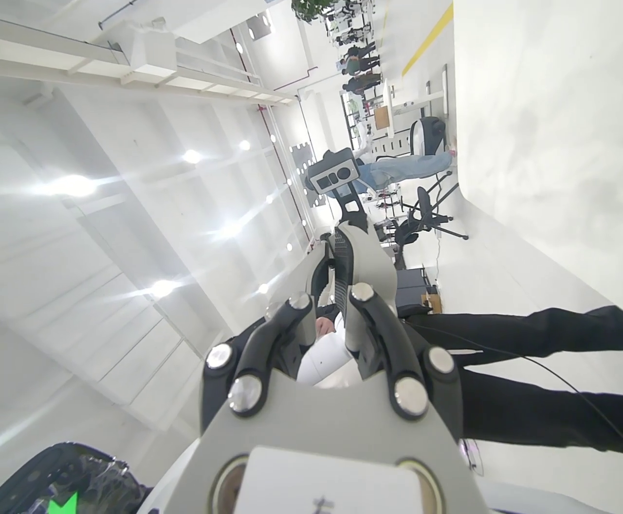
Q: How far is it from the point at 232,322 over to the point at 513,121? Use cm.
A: Approximately 613.1 cm.
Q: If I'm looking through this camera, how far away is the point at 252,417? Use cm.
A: Approximately 5.4 cm.
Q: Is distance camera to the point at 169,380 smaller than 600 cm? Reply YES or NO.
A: YES.
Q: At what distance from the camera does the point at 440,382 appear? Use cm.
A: Approximately 6.5 cm.
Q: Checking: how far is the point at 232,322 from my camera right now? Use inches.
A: Approximately 210.8 in.
